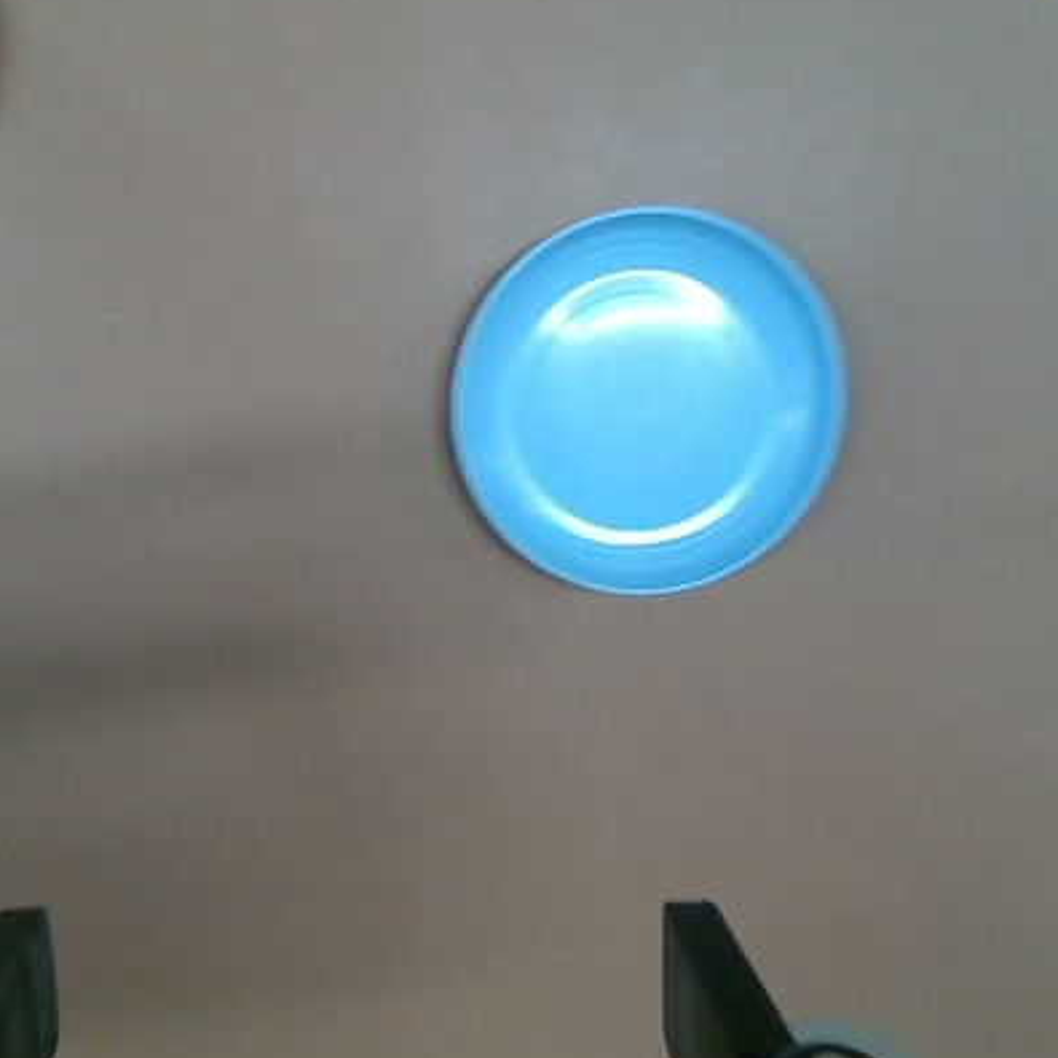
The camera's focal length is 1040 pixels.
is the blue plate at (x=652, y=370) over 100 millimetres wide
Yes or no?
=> Yes.
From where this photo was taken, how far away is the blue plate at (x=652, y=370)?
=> 21.4 inches.
